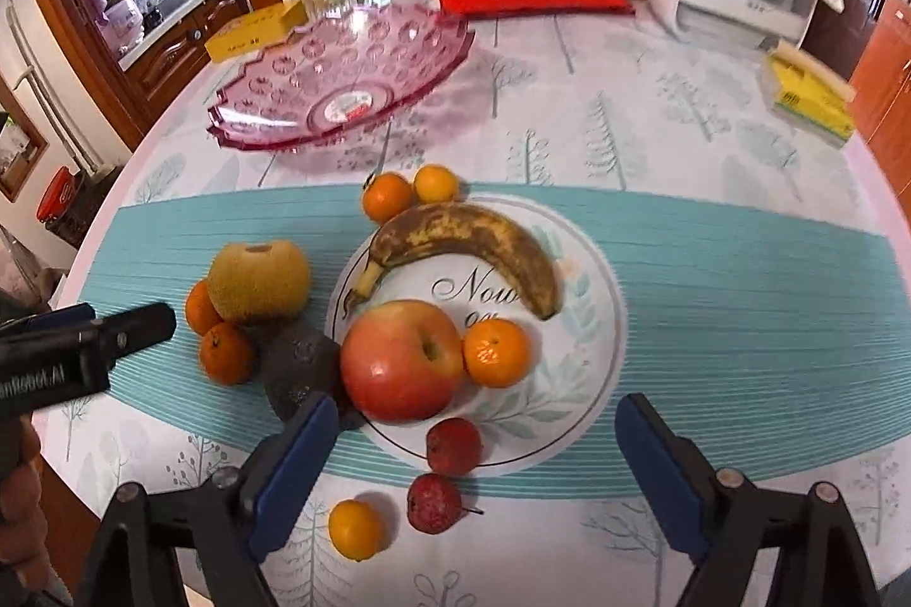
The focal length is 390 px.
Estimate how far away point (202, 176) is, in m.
0.347
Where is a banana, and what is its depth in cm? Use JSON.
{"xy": [431, 229], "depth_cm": 25.5}
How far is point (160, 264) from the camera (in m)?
0.295
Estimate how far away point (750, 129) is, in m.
0.334
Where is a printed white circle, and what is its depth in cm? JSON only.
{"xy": [347, 107], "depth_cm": 36.6}
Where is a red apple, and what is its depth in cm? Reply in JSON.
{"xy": [403, 363], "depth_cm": 18.4}
